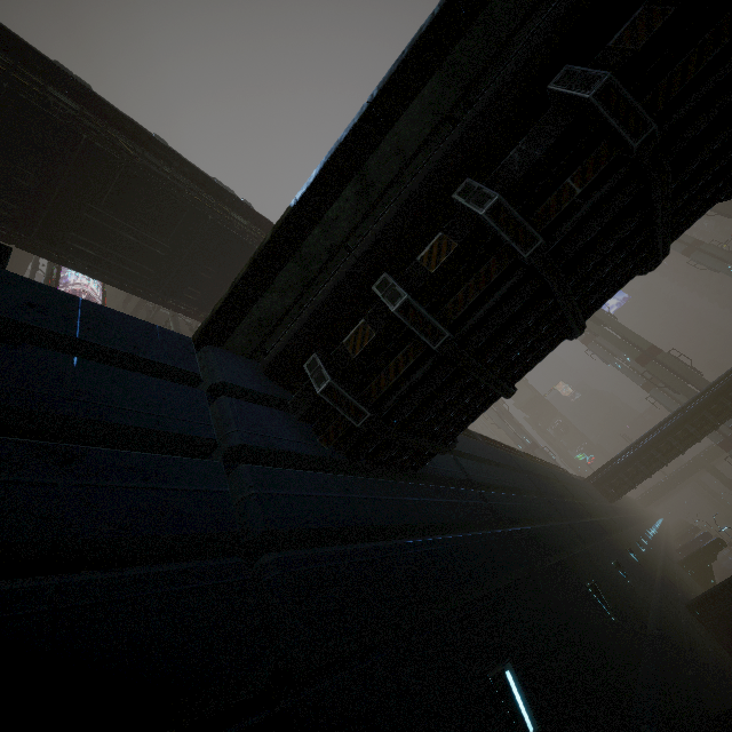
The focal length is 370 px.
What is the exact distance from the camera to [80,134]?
36.5 feet

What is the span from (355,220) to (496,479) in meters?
7.76

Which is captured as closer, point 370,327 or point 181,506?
point 181,506

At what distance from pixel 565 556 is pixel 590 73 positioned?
979 cm

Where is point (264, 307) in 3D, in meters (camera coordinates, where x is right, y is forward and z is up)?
(-1.38, 4.99, 0.80)

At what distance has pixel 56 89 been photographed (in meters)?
10.7

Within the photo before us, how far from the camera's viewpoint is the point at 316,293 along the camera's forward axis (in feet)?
16.2

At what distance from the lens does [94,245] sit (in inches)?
519

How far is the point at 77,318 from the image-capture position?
11.2 feet

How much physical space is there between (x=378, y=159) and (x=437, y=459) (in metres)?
5.58

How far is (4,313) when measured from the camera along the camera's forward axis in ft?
9.52

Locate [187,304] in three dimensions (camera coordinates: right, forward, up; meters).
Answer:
(-7.98, 16.31, 2.73)

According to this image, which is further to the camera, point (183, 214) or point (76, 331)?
point (183, 214)

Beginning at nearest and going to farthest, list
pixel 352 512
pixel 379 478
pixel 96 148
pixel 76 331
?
pixel 76 331 → pixel 352 512 → pixel 379 478 → pixel 96 148

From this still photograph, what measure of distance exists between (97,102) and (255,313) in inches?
473

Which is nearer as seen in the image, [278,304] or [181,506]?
[181,506]

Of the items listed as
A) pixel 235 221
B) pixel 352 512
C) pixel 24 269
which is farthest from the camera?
pixel 24 269

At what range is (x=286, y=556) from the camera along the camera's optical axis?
3064 millimetres

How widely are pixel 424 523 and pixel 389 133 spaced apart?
501 centimetres

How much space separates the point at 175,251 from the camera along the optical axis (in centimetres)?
1452

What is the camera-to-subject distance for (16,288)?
125 inches

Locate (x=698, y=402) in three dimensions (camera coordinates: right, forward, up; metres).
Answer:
(24.45, 26.94, -2.65)

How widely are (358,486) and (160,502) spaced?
2503mm
